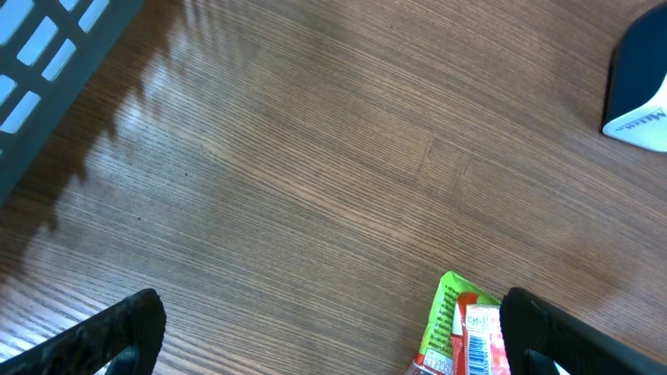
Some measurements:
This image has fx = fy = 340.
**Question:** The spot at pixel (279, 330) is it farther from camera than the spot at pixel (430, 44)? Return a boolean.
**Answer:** False

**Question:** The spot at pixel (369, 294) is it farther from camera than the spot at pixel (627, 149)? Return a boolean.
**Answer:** False

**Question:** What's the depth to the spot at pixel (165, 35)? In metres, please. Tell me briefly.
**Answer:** From where the picture was taken, the spot at pixel (165, 35) is about 0.265 meters away.

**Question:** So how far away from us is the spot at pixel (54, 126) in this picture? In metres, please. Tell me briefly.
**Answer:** The distance between the lens and the spot at pixel (54, 126) is 0.240 meters.

